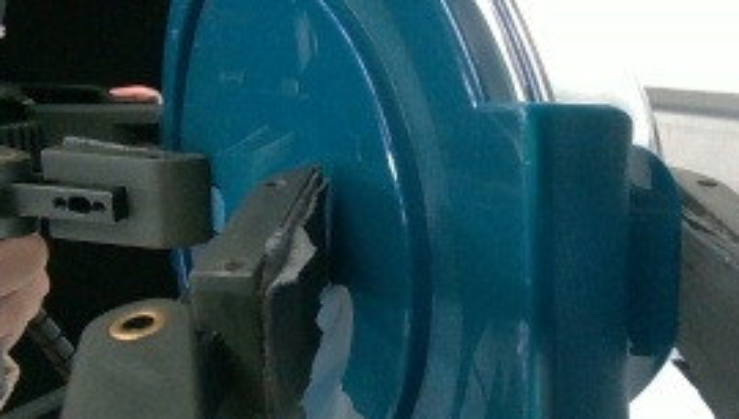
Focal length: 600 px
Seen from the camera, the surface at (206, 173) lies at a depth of 17.2 centimetres.
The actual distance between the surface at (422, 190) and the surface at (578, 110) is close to 2.5 centimetres.
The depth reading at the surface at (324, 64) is 9.8 centimetres.
